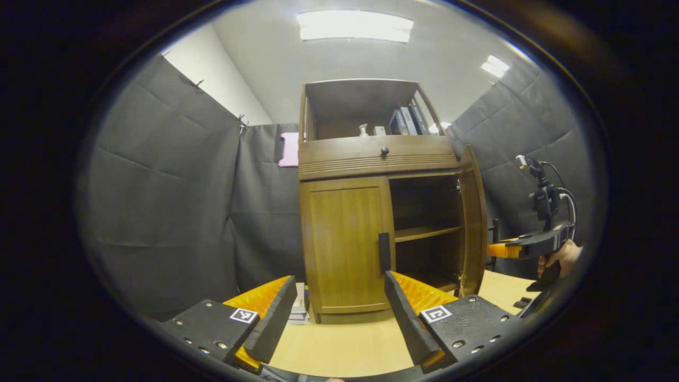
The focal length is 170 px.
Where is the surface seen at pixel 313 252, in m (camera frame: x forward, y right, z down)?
(0.505, -0.081, 0.213)

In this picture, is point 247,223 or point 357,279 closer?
point 357,279

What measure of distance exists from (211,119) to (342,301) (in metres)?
1.541

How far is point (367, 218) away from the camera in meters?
0.528

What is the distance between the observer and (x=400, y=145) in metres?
0.560

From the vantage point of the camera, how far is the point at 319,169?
1.817ft

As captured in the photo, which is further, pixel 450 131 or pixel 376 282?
pixel 450 131

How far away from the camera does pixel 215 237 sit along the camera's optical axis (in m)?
0.886

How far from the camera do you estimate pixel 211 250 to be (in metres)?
0.825

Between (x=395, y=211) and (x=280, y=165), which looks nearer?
(x=395, y=211)

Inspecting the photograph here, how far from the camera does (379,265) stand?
1.647ft

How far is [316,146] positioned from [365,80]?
0.557 metres

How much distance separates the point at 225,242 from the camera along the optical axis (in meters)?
0.971

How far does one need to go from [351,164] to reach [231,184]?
1071 mm

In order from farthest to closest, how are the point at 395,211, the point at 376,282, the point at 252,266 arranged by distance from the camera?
the point at 252,266, the point at 395,211, the point at 376,282

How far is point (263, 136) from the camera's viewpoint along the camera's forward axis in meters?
1.284

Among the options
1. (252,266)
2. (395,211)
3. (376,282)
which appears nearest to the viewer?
(376,282)

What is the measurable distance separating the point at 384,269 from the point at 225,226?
1.111 metres

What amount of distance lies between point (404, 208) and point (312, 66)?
6.197 ft

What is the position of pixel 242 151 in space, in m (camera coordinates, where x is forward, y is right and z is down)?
(1.215, -0.807, -0.400)

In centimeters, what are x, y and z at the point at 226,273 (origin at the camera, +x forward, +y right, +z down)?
(87.1, -78.8, 63.4)

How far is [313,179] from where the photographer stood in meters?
0.554

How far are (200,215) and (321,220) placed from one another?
868 millimetres
